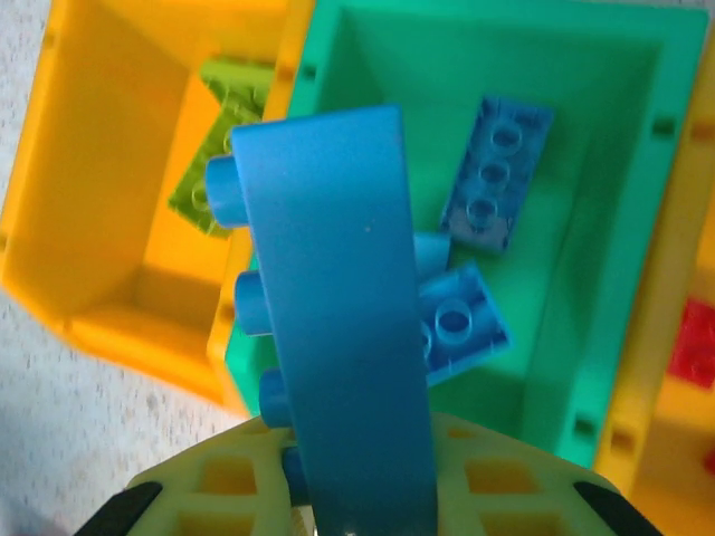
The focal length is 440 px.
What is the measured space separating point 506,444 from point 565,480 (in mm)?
12

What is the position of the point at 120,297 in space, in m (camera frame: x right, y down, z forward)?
(-0.136, 0.014, 0.247)

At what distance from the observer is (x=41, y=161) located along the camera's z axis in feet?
0.618

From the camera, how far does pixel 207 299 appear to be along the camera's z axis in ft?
0.804

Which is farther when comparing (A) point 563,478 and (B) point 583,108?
(B) point 583,108

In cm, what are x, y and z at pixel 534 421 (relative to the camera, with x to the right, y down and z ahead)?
(6.6, 5.6, 16.4)

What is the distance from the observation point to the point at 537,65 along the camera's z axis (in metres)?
0.154

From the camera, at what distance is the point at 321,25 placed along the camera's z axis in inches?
5.93

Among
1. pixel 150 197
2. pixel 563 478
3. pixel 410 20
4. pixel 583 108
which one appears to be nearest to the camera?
pixel 563 478

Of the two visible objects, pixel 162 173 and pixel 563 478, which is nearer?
pixel 563 478

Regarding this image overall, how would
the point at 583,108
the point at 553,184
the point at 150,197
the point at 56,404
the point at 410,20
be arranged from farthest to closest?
the point at 56,404 > the point at 150,197 > the point at 553,184 > the point at 583,108 > the point at 410,20

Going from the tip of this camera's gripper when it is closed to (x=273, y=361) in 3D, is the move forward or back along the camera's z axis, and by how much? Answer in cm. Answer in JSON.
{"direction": "forward", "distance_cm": 7.3}

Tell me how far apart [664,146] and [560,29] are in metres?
0.048

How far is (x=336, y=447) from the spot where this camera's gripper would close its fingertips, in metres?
0.034

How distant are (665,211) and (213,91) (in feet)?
0.677

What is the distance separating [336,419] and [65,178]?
0.203 meters

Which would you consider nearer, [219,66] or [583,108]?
[583,108]

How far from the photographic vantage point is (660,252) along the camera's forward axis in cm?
12.1

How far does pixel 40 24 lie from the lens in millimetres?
290

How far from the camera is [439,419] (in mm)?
84

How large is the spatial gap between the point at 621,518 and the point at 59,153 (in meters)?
0.234

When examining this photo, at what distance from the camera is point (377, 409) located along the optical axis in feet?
0.195

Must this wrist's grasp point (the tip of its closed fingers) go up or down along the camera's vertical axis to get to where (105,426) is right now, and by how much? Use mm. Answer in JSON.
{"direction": "down", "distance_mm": 59}

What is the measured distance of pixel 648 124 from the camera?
0.125 m

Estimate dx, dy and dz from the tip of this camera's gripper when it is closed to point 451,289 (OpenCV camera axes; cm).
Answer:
(3.3, -2.8, 6.8)

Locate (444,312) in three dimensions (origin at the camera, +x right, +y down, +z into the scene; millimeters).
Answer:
(31, 14, 160)
